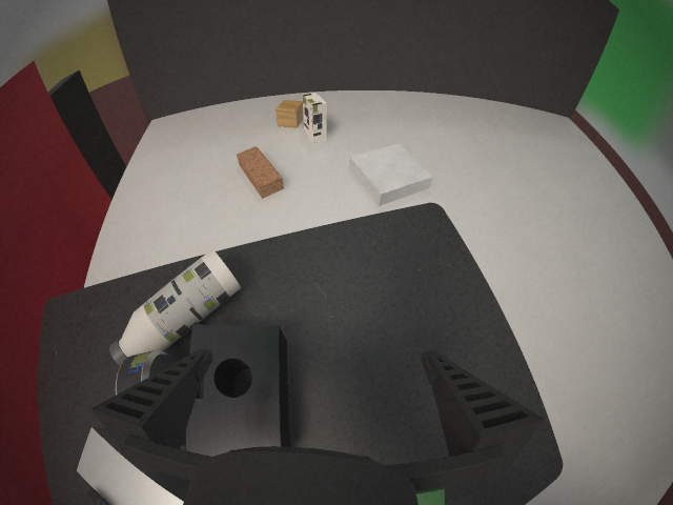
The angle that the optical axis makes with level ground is 58°.
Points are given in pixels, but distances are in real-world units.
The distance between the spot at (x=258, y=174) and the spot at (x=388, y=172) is 17.4 cm.
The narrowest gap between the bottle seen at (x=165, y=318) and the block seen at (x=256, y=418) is 1.7 cm.
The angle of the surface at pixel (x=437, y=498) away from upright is 90°.
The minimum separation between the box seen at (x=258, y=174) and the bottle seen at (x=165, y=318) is 10.9 cm.
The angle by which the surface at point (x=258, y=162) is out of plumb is 90°.
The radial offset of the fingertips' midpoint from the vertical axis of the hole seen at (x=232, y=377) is 6.7 cm.
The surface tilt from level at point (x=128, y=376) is 20°.
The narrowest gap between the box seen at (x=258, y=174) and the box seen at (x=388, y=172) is 9.9 cm.
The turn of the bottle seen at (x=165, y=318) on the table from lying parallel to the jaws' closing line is 45°.
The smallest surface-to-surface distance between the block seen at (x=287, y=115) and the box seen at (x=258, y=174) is 9.0 cm.
